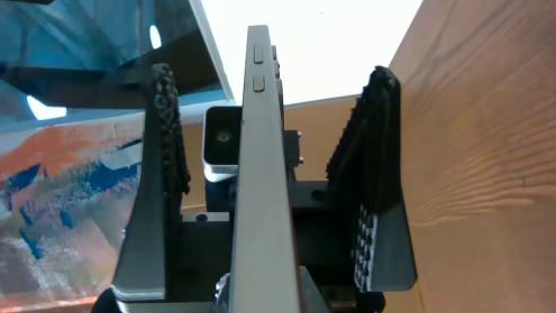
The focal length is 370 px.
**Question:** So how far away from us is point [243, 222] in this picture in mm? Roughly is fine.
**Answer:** 81 mm

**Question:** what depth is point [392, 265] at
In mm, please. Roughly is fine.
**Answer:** 129 mm

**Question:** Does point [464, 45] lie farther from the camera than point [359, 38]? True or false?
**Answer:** false

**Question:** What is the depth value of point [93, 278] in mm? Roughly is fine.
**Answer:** 825 mm

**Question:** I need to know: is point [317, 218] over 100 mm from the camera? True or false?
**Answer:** true

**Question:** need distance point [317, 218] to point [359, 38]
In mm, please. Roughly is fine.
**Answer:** 594 mm

